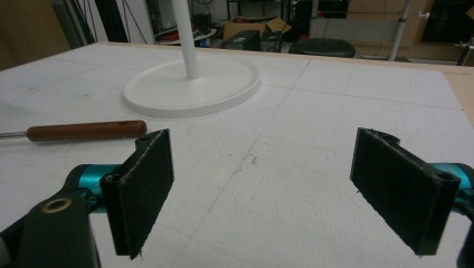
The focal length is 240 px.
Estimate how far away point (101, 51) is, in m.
0.590
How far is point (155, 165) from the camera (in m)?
0.085
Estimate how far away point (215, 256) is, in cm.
15.2
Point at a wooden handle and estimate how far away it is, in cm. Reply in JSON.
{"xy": [119, 130], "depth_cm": 26.1}
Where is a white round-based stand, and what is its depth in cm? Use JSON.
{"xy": [178, 89], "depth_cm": 34.3}
